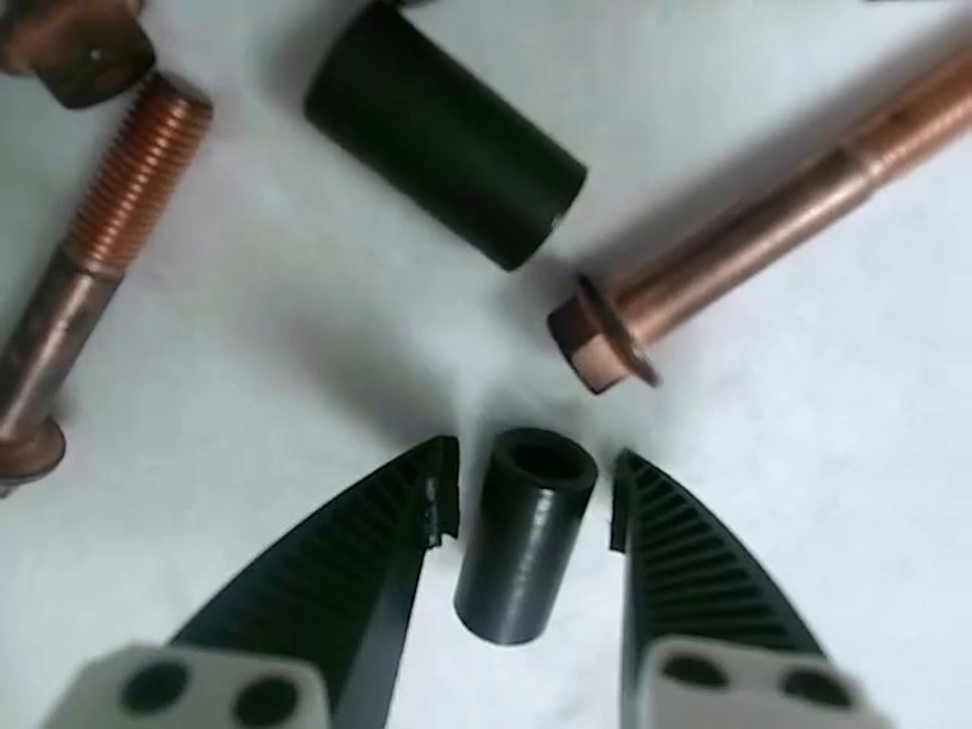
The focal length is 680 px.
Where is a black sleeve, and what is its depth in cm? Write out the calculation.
Location: (524, 538)
Endpoints: (485, 640), (554, 431)
Size in the image = √((554 − 485)² + (640 − 431)²) = 220 px
Real size ≈ 4.1 cm
Depth = focal length × real size / size in the image = 680 × 4.1 / 220 = 12.7 cm
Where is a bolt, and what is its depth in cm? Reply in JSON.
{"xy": [729, 251], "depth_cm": 10.0}
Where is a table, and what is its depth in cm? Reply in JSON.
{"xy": [851, 503], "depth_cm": 12.5}
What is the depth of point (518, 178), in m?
0.10
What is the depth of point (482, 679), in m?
0.15
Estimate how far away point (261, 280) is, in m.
0.11
